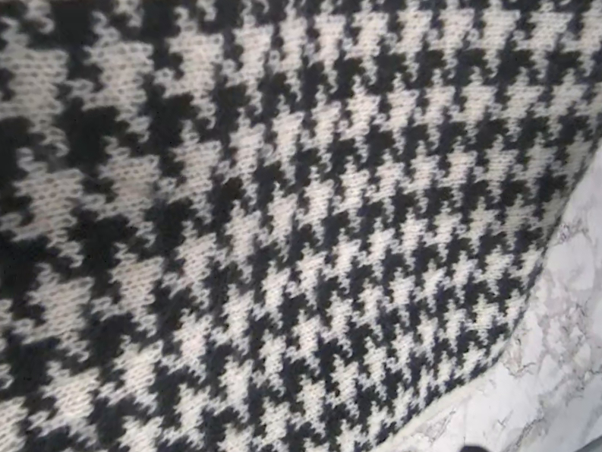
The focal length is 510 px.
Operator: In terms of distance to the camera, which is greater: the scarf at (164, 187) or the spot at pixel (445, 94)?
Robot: The spot at pixel (445, 94).
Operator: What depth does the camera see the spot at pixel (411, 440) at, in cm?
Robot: 35.2 centimetres.
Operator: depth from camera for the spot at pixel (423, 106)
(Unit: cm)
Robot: 20.0 centimetres.
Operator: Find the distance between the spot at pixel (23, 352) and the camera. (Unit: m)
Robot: 0.130 metres.
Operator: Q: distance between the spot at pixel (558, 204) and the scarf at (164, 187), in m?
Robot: 0.200 metres.
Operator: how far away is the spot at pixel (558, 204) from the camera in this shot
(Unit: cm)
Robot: 26.9 centimetres.
